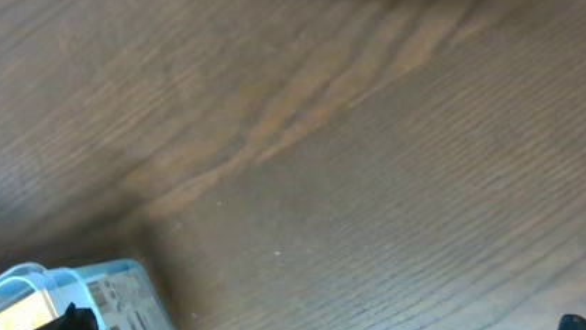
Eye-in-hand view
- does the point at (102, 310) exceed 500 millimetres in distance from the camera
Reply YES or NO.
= NO
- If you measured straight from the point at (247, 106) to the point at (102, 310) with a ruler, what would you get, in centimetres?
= 16.2
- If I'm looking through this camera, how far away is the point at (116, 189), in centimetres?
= 36.4
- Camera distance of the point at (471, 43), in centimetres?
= 27.9
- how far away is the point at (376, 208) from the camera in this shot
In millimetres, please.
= 297
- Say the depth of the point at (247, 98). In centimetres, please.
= 32.9
